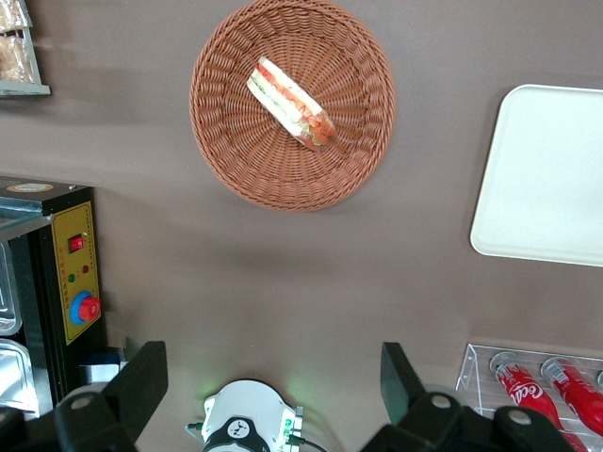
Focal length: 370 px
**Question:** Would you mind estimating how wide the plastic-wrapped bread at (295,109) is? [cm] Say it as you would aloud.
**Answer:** five centimetres

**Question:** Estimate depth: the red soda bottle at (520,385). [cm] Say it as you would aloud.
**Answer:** fifty-nine centimetres

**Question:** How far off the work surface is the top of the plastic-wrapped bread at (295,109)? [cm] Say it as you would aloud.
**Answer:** thirteen centimetres

